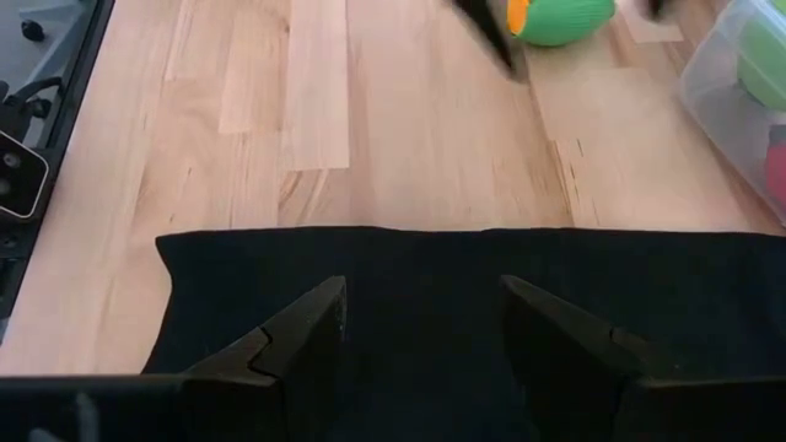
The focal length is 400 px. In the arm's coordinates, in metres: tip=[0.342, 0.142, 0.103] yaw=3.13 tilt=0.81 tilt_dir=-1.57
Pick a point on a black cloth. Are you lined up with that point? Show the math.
Black cloth: pixel (689, 287)
Going straight down, the gripper lands at: (414, 348)
Offset right in the picture ≈ 0.159 m
Offset up in the picture ≈ 0.036 m
Picture right, in the arm's axes = (cos(yaw), sin(yaw)) = (cos(3.13), sin(3.13)) = (-1.000, 0.012)
Picture up, in the arm's axes = (-sin(yaw), cos(yaw)) = (-0.012, -1.000)
Move = offset right × picture right + offset up × picture up = 0.159 × (-1.000, 0.012) + 0.036 × (-0.012, -1.000) = (-0.159, -0.034) m
Goal = tip + move = (0.342, 0.142) + (-0.159, -0.034) = (0.183, 0.108) m
Distance to move = √((-0.159)² + (-0.034)²) = 0.163 m
Lined up (within 0.02 m)? 0.163 ≥ 0.02, so no
